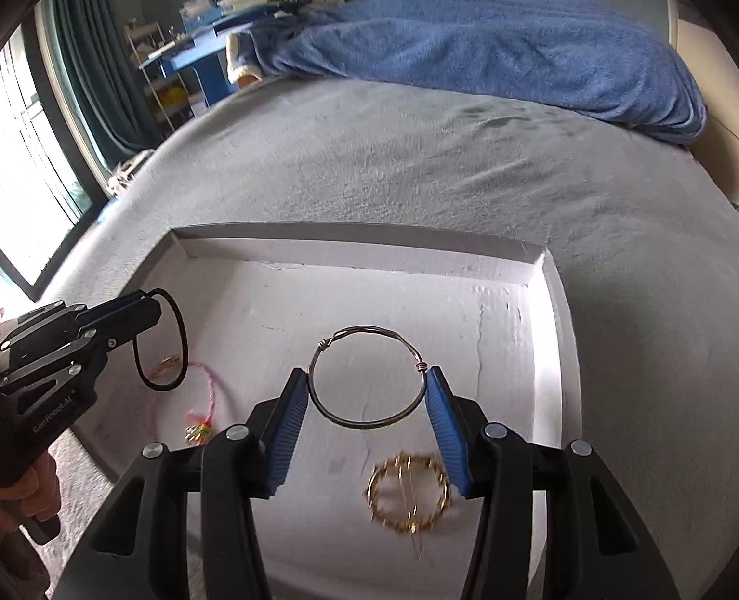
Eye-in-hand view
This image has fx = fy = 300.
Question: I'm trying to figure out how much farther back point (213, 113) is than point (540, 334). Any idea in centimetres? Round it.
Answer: 35 cm.

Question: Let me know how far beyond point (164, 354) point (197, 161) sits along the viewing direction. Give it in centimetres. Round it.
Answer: 22 cm.

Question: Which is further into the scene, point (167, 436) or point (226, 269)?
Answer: Point (226, 269).

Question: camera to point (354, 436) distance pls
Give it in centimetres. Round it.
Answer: 14 cm.

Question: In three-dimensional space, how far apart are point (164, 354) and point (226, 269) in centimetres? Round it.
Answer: 8 cm.

